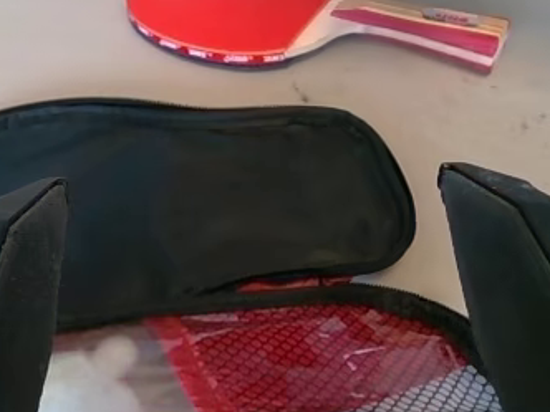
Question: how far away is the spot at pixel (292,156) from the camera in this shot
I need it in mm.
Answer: About 316mm

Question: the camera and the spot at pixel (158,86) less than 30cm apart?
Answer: Nope

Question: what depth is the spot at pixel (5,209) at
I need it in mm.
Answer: About 101mm

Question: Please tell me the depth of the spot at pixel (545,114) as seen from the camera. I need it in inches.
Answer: About 13.4in

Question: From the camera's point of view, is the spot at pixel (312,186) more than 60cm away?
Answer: Nope

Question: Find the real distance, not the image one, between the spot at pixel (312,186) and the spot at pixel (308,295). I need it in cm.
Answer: About 6.8cm

